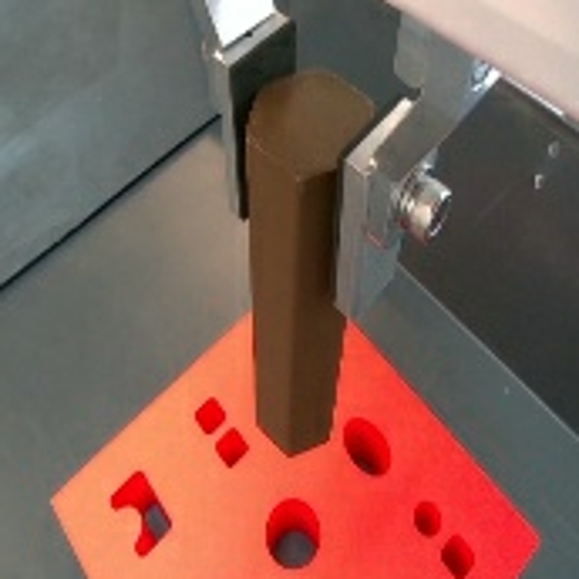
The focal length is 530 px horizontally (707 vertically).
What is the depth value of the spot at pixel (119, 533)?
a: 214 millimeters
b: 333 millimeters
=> b
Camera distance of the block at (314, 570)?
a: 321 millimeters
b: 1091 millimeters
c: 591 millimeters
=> a
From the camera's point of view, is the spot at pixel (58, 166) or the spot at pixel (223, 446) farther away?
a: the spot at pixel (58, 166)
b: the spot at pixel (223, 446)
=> a
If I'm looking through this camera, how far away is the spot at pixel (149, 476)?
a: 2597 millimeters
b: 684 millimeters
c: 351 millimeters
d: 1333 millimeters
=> c
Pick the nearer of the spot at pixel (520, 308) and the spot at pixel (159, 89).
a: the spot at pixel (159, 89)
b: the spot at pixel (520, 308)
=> b
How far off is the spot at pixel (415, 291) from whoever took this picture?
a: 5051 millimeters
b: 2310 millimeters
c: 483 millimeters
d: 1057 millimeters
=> c
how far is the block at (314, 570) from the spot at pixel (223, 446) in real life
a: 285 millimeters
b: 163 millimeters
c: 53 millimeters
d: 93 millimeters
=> d
